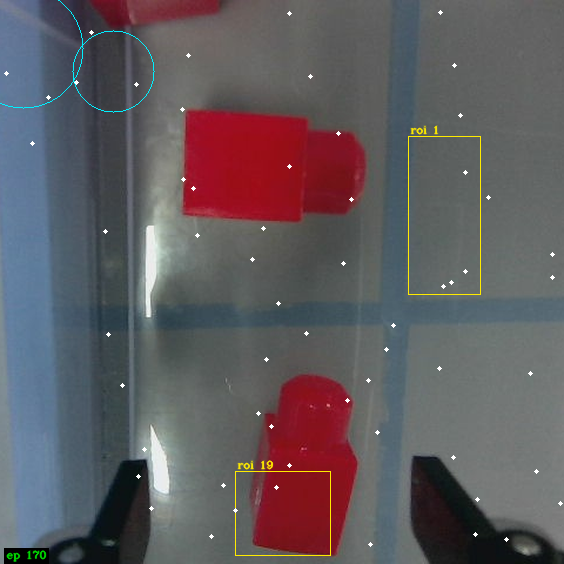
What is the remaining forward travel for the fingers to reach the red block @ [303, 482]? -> 3.4 cm.
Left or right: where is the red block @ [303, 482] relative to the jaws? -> Right.
